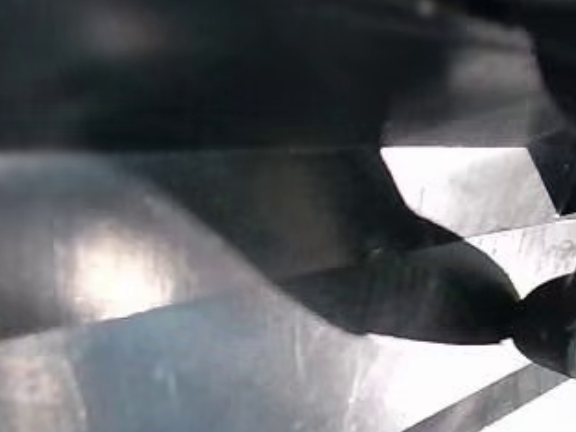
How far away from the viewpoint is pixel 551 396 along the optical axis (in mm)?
104

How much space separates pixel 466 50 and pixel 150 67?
0.039m

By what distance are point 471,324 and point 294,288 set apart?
0.121 feet

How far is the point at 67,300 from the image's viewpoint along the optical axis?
0.073m

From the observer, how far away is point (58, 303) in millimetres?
72

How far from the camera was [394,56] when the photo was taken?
0.072 metres

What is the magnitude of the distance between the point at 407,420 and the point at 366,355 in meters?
0.014

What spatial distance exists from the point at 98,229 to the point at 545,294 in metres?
0.075

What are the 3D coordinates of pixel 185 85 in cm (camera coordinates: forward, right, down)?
(7.0, -1.2, -1.5)

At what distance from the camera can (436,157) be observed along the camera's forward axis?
100mm

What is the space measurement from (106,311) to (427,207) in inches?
2.18

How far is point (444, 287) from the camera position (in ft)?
0.314

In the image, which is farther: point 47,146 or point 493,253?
point 493,253

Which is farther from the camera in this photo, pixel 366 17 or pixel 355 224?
pixel 355 224

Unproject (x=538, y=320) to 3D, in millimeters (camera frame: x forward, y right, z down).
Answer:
(93, 45, 18)

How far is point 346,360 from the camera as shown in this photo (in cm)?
8.4

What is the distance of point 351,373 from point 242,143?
0.038 meters

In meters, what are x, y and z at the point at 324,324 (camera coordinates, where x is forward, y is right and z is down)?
(0.084, 0.005, 0.017)

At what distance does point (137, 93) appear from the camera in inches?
2.72

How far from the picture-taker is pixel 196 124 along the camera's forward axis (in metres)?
0.077
